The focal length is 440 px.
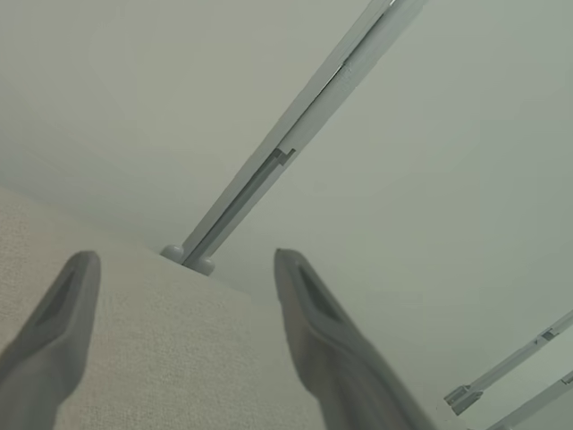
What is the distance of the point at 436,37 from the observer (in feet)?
2.519

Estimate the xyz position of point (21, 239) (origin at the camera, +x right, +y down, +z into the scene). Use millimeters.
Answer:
(-218, 19, 330)

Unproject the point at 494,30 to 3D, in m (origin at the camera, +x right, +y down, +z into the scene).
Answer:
(0.333, -0.300, 0.797)

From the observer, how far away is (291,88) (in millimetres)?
722

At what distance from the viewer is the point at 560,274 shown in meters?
1.230

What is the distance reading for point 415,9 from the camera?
73.1cm

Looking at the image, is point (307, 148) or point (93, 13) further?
point (307, 148)

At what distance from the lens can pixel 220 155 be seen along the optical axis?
0.737 m

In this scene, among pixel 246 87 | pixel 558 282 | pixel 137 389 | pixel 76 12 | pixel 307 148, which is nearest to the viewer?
pixel 137 389

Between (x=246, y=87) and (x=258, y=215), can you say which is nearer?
(x=246, y=87)

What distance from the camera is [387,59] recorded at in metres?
0.761

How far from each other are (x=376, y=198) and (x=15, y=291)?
2.393 ft

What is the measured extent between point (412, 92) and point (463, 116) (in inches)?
4.89

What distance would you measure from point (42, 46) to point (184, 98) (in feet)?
0.698

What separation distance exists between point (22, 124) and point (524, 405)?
141.6cm

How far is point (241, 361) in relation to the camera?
410 millimetres

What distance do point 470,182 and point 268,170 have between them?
1.399 ft

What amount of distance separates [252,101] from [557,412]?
1150 millimetres

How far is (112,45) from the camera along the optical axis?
58.1cm

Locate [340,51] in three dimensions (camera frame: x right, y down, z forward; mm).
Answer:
(81, -255, 723)

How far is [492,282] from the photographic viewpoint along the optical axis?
3.822ft

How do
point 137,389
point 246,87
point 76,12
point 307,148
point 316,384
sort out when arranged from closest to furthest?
point 316,384, point 137,389, point 76,12, point 246,87, point 307,148

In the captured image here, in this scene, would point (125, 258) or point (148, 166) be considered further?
point (148, 166)
